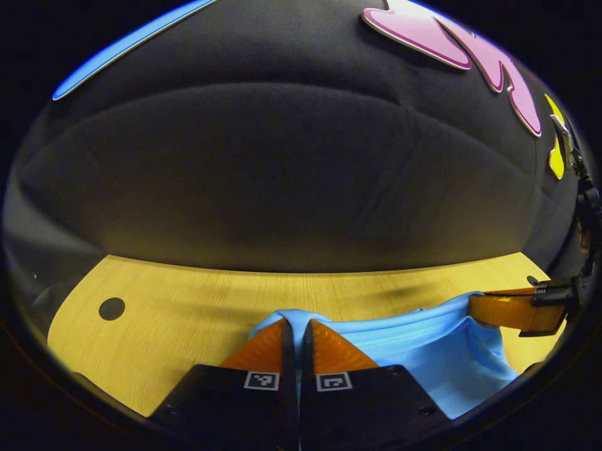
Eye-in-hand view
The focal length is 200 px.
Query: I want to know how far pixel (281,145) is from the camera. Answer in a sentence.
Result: Pixel (281,145) sits 13.1 centimeters from the camera.
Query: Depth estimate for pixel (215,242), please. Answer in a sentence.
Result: Relative to the camera, pixel (215,242) sits at a depth of 21.2 centimeters.
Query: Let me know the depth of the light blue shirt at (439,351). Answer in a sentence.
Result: The light blue shirt at (439,351) sits 14.0 centimeters from the camera.
